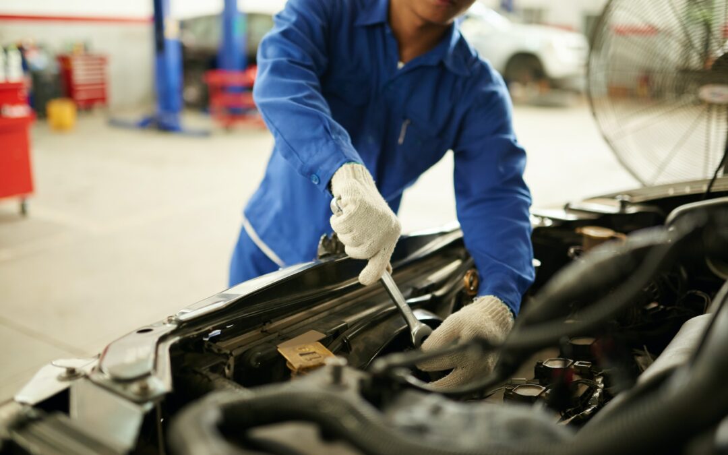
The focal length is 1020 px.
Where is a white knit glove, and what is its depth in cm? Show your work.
Location: (363, 220)
Edges: (347, 164), (381, 276)
Span in the image = √((381 - 347)² + (276 - 164)²) = 117 px
True span ≈ 20.1 cm
Depth = focal length · true span / span in the image = 1020 · 20.1 / 117 = 175.2 cm
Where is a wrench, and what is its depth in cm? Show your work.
Location: (398, 297)
Edges: (334, 199), (424, 339)
Span in the image = √((424 - 334)² + (339 - 199)²) = 166 px
True span ≈ 28.9 cm
Depth = focal length · true span / span in the image = 1020 · 28.9 / 166 = 177.6 cm
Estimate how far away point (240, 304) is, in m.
1.649
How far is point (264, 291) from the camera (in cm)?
169.3
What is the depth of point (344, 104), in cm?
217.4
